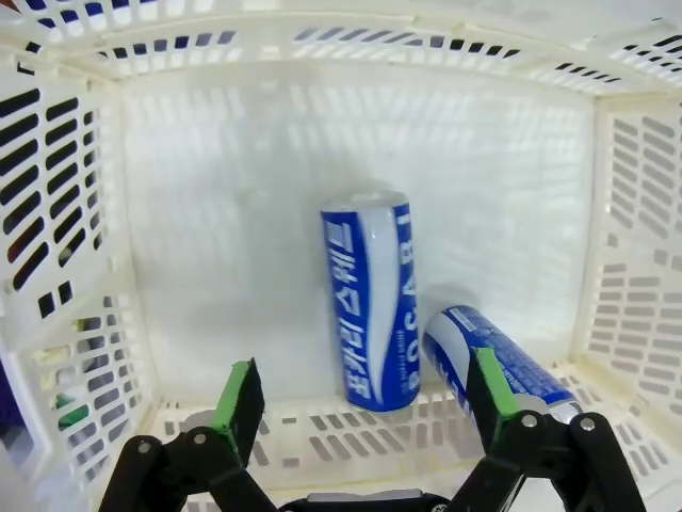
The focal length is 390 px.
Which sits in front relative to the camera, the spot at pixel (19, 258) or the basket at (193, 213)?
The spot at pixel (19, 258) is nearer.
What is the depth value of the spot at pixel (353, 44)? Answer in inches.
Approximately 7.1in.
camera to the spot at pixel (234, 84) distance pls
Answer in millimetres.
217mm.
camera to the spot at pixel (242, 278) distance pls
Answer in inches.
Maybe 9.8in.
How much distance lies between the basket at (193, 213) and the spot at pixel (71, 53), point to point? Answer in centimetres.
12.8cm
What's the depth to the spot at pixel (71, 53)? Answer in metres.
Roughly 0.130m.
